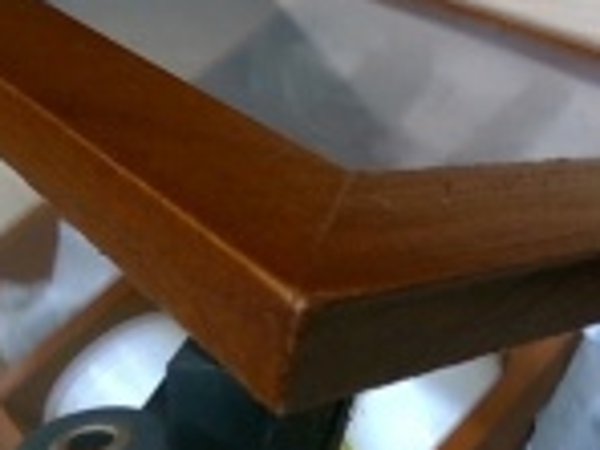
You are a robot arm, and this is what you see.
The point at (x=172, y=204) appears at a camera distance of 7.4 cm.
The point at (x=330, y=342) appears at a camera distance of 6.5 cm.
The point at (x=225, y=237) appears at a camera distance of 7.0 cm.
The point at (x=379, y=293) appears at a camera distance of 6.6 cm.
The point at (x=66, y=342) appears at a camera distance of 27.7 cm.
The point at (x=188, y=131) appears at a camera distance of 9.2 cm.
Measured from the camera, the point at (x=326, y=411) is 8.2 cm away.
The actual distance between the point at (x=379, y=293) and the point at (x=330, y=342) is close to 0.5 cm.
